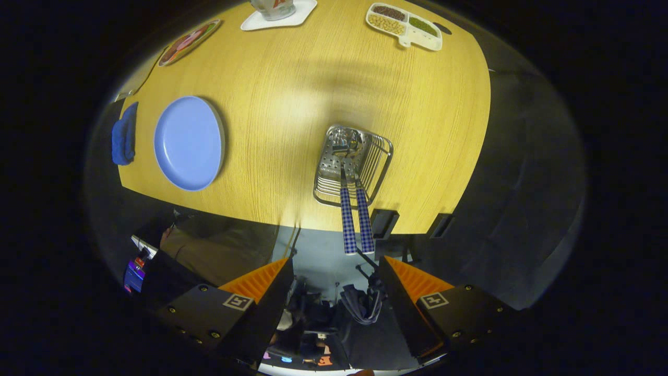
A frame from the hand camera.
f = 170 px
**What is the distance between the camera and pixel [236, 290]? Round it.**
7 centimeters

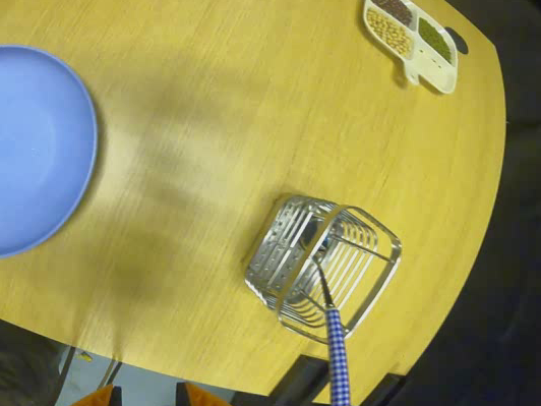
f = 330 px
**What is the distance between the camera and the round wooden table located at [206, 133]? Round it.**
28 centimeters

